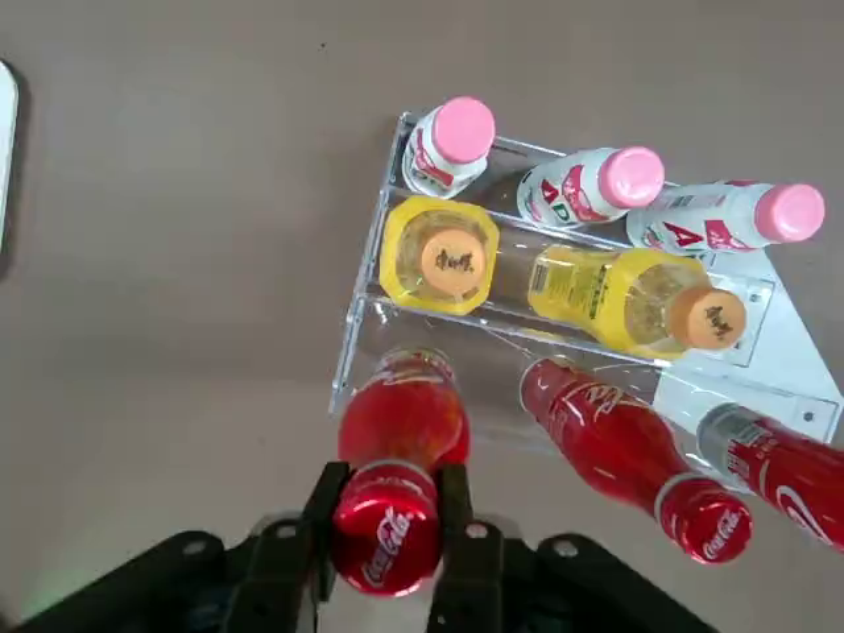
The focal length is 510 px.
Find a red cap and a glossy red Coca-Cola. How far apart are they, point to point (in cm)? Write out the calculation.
Red cap: at (385, 546), depth ≈ 12.2 cm
Glossy red Coca-Cola: at (613, 438), depth ≈ 24.1 cm
Difference across the image ≈ 9.9 cm
Depth difference = 24.1 - 12.2 = 11.9 cm
Distance = √(difference across the image² + depth difference²) = √(9.9² + 11.9²) = 15.5 cm
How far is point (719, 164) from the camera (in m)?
0.531
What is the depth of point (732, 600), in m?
0.619
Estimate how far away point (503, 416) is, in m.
0.560
